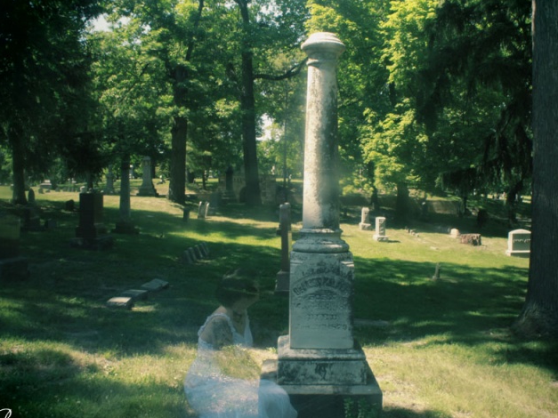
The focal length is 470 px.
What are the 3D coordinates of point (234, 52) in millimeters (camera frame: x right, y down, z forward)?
(-2421, -8600, 25892)

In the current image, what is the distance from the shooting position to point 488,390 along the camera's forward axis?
205 inches

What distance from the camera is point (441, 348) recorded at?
679cm

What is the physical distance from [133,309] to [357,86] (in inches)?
867

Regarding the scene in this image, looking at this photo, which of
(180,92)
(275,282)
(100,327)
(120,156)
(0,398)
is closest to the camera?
(0,398)

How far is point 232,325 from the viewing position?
4251mm

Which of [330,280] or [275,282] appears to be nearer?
[330,280]

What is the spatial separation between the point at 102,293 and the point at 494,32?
9.53m

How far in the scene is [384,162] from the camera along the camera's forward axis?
2476cm

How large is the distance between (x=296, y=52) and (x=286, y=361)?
31.2 m

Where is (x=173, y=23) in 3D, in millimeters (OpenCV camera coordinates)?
(-5291, -9371, 24037)

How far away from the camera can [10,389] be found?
4.70m

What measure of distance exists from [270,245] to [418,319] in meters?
9.09

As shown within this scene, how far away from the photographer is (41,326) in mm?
6859

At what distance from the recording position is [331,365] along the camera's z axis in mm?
4459

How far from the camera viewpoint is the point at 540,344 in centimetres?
648

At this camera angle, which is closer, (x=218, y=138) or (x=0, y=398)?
(x=0, y=398)

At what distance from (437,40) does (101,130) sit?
43.9 ft

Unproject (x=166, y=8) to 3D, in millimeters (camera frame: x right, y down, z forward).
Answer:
(-6144, -11022, 26172)

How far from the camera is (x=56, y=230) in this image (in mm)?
16031

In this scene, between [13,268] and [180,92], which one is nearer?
[13,268]

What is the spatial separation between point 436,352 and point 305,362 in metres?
3.00

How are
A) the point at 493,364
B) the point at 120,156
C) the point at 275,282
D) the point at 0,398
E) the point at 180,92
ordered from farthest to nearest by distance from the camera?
1. the point at 180,92
2. the point at 120,156
3. the point at 275,282
4. the point at 493,364
5. the point at 0,398
